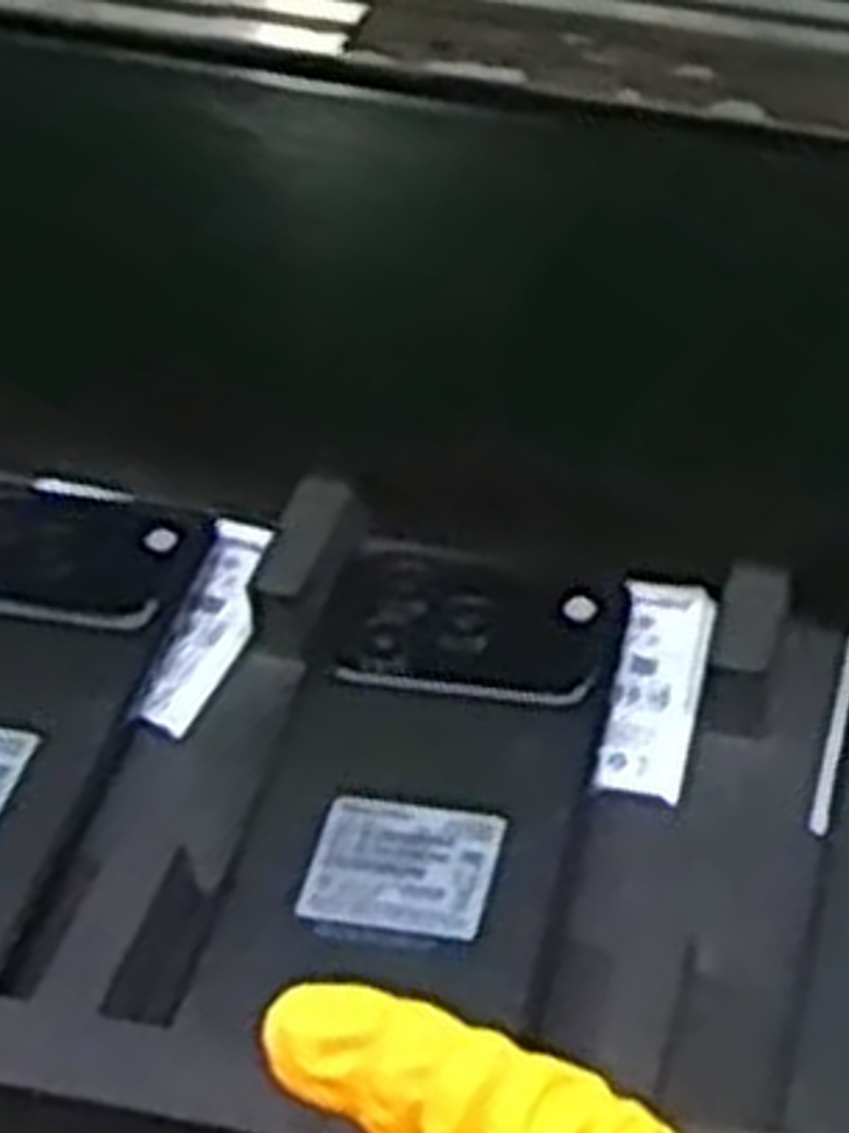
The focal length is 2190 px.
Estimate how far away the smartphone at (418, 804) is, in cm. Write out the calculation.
Edges: (367, 547), (245, 1023)
Physical size across the line of sight ~ 11.3 cm
Size in pixels = sqrt((367 - 245)**2 + (1023 - 547)**2) = 491 px
Distance from the camera = focal length * physical size / size in pixels = 2190 * 11.3 / 491 = 50.4 cm
